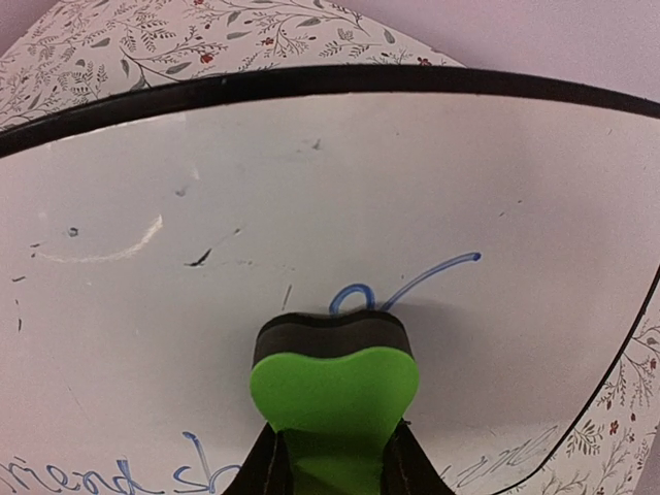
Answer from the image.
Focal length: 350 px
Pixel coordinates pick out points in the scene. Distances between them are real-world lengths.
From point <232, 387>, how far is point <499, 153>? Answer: 9.6 cm
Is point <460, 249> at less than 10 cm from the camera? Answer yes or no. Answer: yes
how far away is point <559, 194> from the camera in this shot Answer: 8.2 cm
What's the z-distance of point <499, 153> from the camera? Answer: 7.4 cm
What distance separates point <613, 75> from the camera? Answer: 28.1 cm
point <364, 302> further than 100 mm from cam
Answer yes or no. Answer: no
